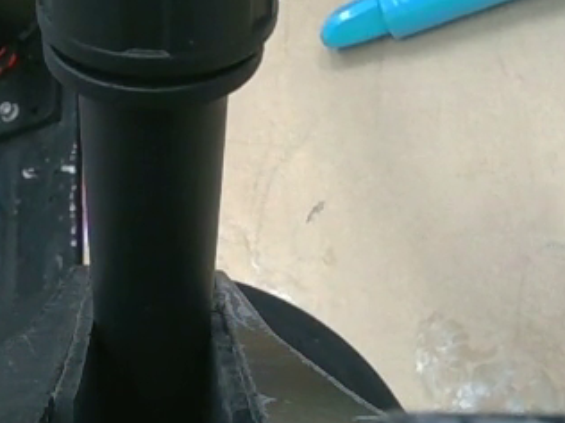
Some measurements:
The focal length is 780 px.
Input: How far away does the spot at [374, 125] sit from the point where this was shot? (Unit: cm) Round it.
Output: The distance between the lens and the spot at [374, 125] is 41 cm.
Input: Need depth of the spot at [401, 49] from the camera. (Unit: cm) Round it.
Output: Measured from the camera, the spot at [401, 49] is 42 cm away.
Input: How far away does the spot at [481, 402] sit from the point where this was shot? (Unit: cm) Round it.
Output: The z-distance from the camera to the spot at [481, 402] is 34 cm.
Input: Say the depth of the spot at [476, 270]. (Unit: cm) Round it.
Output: From the viewpoint of this photo, the spot at [476, 270] is 36 cm away.
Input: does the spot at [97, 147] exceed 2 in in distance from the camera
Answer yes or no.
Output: Yes.
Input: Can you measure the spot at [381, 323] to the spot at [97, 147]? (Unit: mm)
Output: Between the spot at [381, 323] and the spot at [97, 147], the distance is 299 mm.
